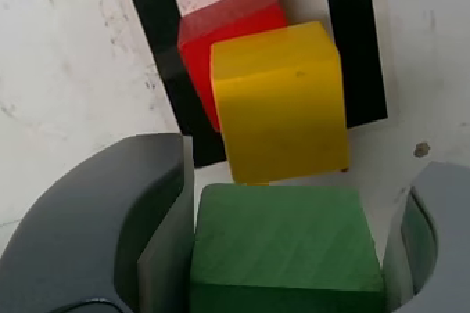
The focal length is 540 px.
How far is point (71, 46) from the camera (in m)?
0.24
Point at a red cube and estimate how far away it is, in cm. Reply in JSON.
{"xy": [250, 13], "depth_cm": 19.9}
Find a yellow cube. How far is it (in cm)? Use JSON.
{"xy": [277, 82], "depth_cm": 16.6}
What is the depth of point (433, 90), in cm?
24.6
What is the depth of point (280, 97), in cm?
16.9
